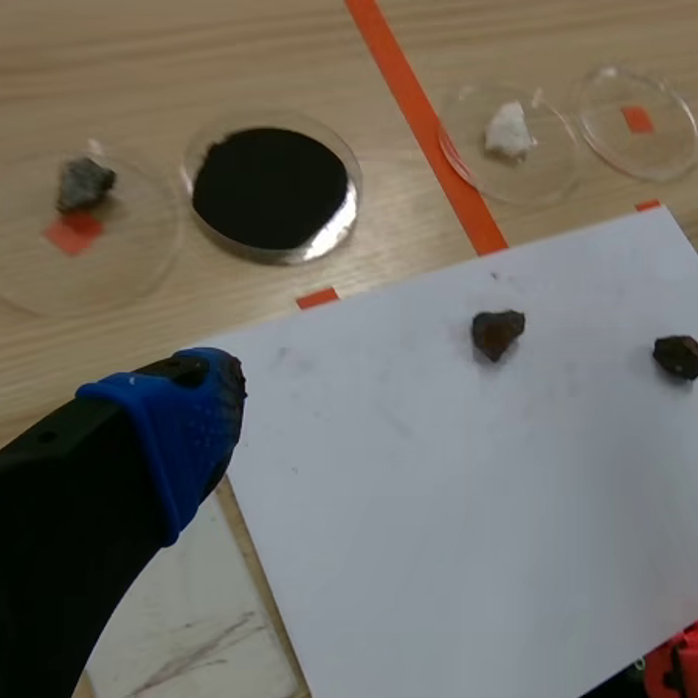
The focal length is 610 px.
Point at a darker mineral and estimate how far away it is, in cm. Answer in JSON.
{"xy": [87, 182], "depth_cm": 26.8}
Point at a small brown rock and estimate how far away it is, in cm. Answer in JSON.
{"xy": [677, 352], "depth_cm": 32.0}
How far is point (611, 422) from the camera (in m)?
0.31
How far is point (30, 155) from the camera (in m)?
0.28
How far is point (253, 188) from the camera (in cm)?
30.6
